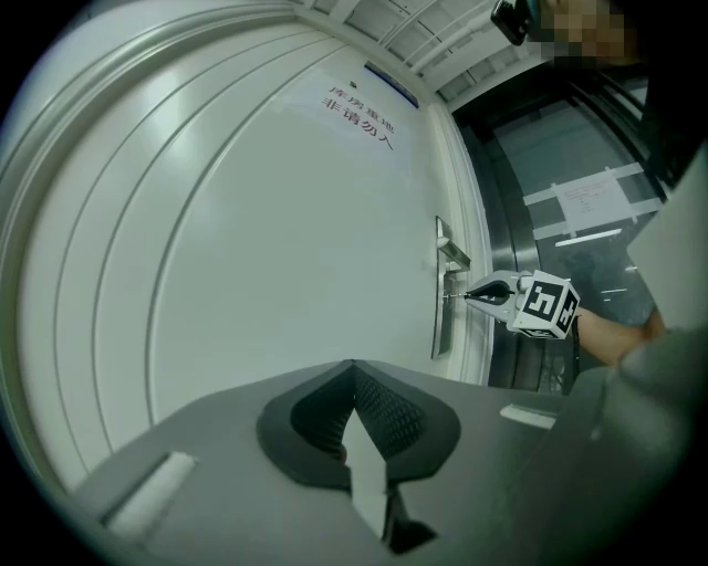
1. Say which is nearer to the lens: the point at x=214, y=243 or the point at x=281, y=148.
The nearer one is the point at x=214, y=243.
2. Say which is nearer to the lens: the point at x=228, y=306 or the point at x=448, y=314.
The nearer one is the point at x=228, y=306.
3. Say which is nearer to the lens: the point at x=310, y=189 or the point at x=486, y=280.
The nearer one is the point at x=310, y=189.
